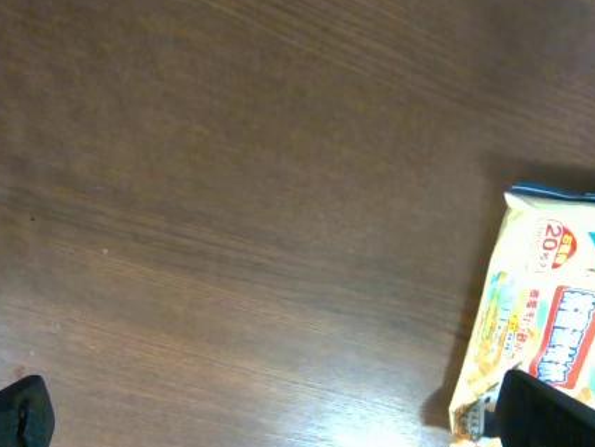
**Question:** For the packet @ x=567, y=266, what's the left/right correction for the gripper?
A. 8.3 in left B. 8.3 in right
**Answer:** B.

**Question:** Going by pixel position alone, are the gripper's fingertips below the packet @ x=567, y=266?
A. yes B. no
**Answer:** A.

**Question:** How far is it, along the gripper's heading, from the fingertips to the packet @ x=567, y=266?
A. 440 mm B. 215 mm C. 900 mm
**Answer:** B.

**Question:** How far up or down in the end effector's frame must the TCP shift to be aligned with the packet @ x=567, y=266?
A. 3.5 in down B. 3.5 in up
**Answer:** A.

